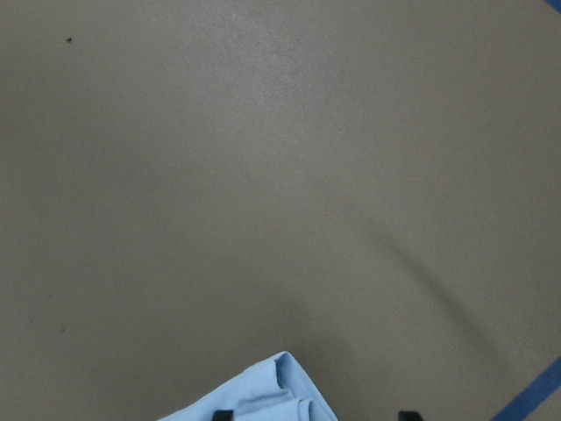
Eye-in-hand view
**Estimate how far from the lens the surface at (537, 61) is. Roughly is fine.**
0.22m

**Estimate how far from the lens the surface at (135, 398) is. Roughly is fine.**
0.22m

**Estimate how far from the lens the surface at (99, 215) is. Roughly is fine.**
0.23m

